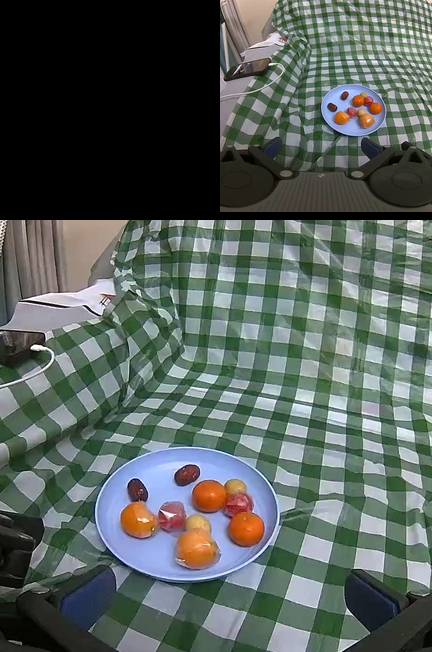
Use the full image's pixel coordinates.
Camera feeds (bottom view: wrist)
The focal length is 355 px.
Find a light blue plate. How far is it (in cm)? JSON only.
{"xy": [149, 565], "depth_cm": 33.3}
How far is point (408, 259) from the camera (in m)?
0.500
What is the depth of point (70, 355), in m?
0.431
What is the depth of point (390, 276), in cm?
52.7
